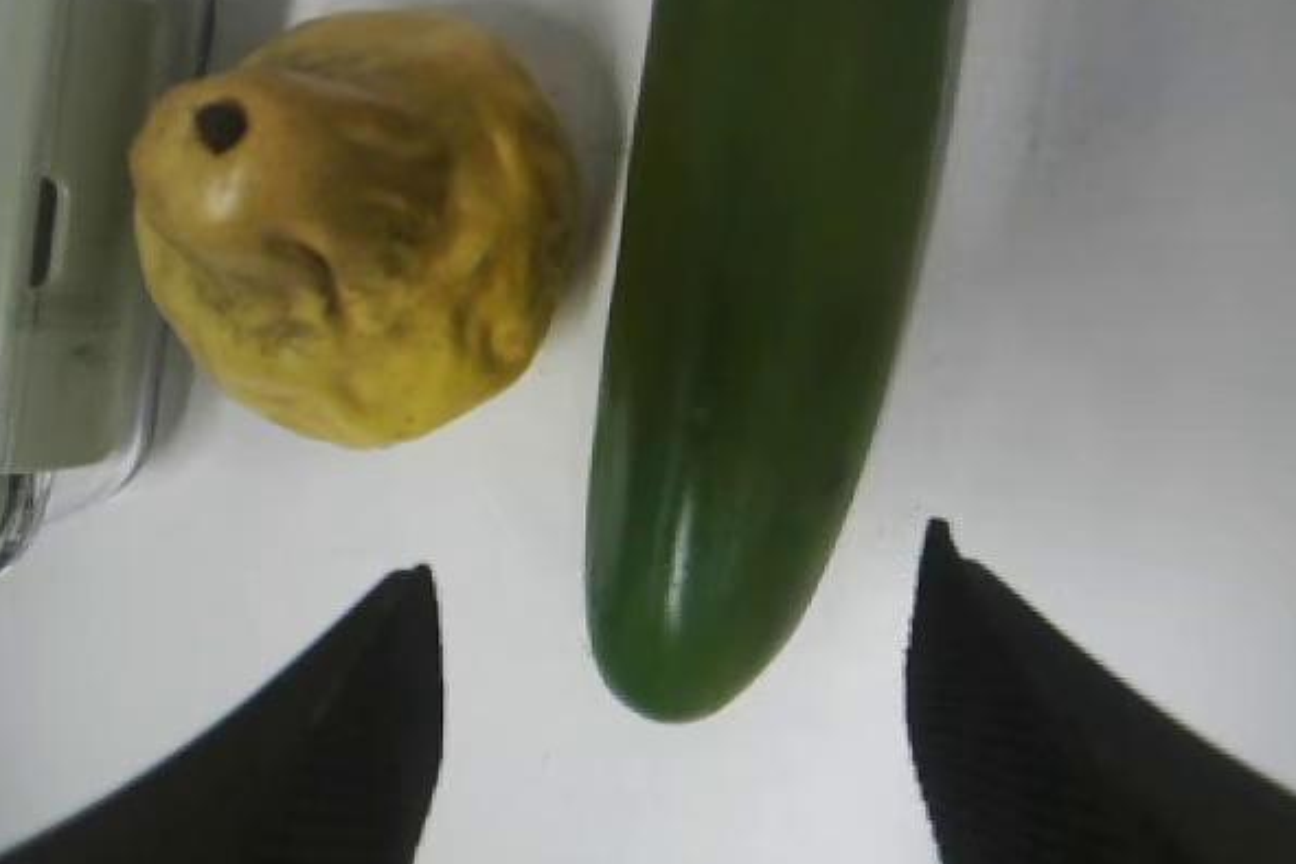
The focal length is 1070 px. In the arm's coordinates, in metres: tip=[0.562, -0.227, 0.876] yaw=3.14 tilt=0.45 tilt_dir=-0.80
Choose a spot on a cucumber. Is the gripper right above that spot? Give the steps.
Cucumber: at (786, 134)
Where the gripper would land: (765, 540)
Gap right in the image ≈ 0.003 m
Gap up in the image ≈ 0.060 m
Image right, in the arm's axes = (cos(yaw), sin(yaw)) = (cos(3.14), sin(3.14)) = (-1.000, 0.002)
Image up, in the arm's axes = (-sin(yaw), cos(yaw)) = (-0.002, -1.000)
Move = gap right × image right + gap up × image up = 0.003 × (-1.000, 0.002) + 0.060 × (-0.002, -1.000) = (-0.003, -0.060) m
Goal = tip + move = (0.562, -0.227) + (-0.003, -0.060) = (0.559, -0.287) m
Length of the move = √((-0.003)² + (-0.060)²) = 0.060 m
Lined up (within 0.02 m)? 0.060 ≥ 0.02, so no
